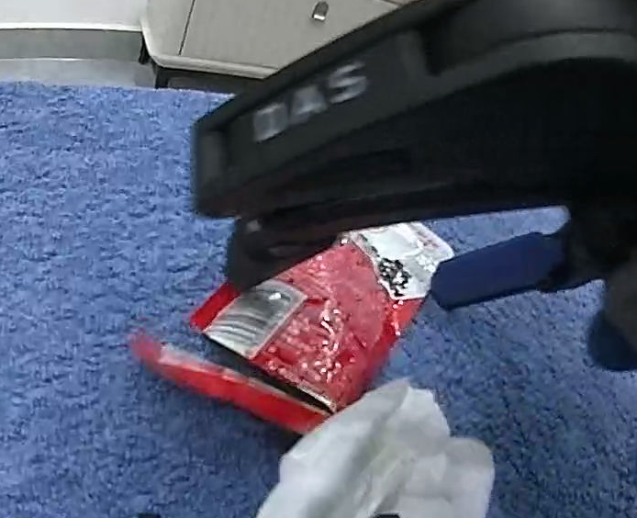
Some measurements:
Find the distance between pixel <308, 467> and the camera. Use a full sentence.
Answer: Along the camera's viewing axis, pixel <308, 467> is 4.6 in out.
Estimate the true distance between pixel <275, 444> and pixel <89, 141>. Use a full sentence.
Answer: The distance of pixel <275, 444> from pixel <89, 141> is about 5.8 in.
Please identify which of pixel <275, 444> and pixel <89, 141> is nearest the camera. Use a full sentence.
Answer: Looking at pixel <275, 444> and pixel <89, 141>, the camera sits closer to pixel <275, 444>.
how much behind pixel <433, 193> is pixel <501, 502>
Use a full sentence.
Answer: The range offset of pixel <501, 502> beyond pixel <433, 193> is 2.4 in.
Pixel <302, 349> is how far from the camera? Use a full sentence.
Answer: Looking through the camera, pixel <302, 349> is about 6.3 in away.
How far away does pixel <257, 74> sit from the point where this was shot? Use a full sentence.
Answer: Pixel <257, 74> is at a depth of 49.0 in.
